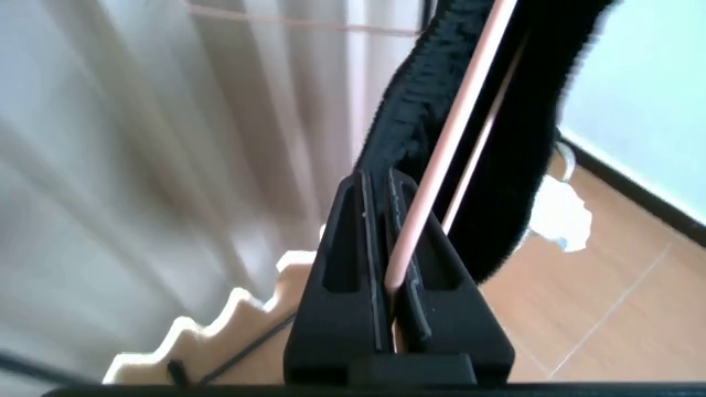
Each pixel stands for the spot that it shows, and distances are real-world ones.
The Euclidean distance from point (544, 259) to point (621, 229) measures 0.40 m.
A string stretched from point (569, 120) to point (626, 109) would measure 0.25 m.
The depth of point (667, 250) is 1.42 m.
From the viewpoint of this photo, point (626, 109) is 1.43 m away.
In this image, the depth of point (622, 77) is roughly 1.39 m.
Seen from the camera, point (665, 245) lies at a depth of 1.44 m.
